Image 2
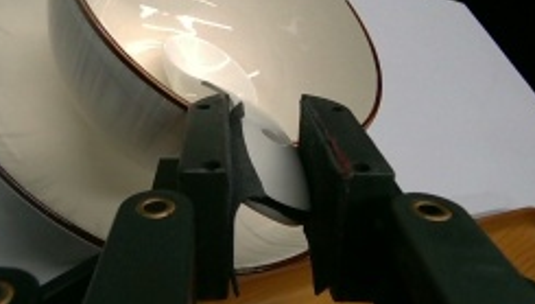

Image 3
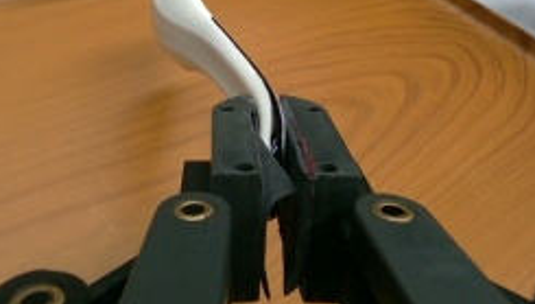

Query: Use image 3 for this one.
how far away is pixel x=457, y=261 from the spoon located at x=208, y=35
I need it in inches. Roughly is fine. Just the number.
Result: 5
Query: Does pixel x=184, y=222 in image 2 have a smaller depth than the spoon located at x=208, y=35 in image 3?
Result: Yes.
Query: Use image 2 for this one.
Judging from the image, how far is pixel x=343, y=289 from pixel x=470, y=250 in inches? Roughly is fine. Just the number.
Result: 1
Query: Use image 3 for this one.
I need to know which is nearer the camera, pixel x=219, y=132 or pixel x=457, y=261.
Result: pixel x=457, y=261
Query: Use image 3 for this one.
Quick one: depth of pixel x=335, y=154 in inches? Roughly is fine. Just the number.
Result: 3
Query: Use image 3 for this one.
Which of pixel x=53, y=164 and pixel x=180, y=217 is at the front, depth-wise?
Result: pixel x=180, y=217
